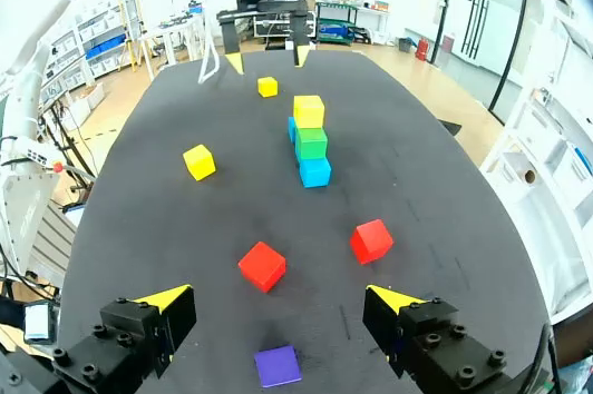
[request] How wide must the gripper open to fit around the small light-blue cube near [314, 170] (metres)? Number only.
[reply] 0.036
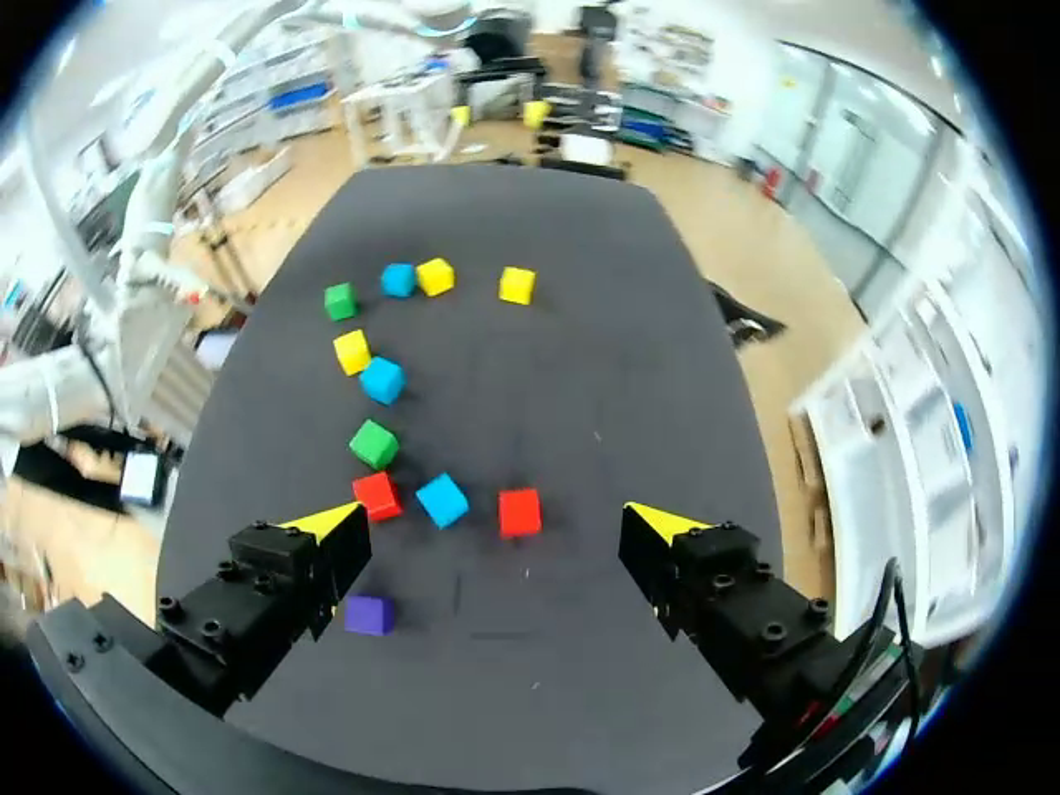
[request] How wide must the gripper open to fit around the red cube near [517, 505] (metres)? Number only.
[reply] 0.031
